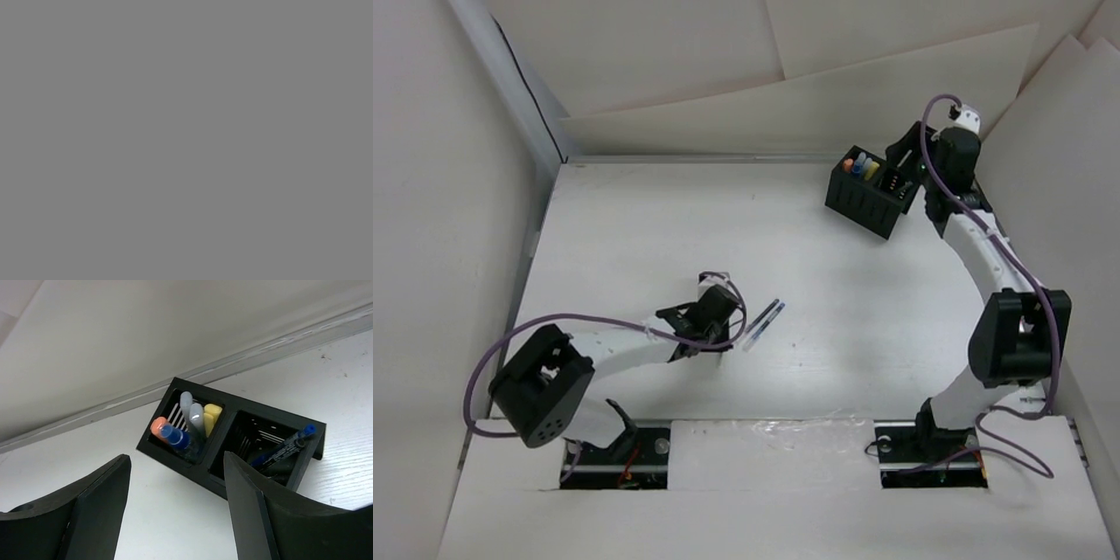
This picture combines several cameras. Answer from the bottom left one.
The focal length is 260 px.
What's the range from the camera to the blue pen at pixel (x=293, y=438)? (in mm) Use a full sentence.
The distance between the lens and the blue pen at pixel (x=293, y=438) is 240 mm.
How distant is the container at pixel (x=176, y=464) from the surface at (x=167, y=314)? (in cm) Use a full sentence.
distance from the surface at (x=167, y=314) to the container at pixel (x=176, y=464) is roughly 22.2 cm
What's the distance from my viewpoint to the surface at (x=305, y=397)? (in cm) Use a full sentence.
The surface at (x=305, y=397) lies at roughly 38.2 cm from the camera.
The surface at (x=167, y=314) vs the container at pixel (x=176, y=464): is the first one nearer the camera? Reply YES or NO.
NO
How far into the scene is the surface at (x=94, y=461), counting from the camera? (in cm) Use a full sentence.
The surface at (x=94, y=461) is at a depth of 51.7 cm.
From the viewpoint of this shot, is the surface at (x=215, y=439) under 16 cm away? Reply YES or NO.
NO
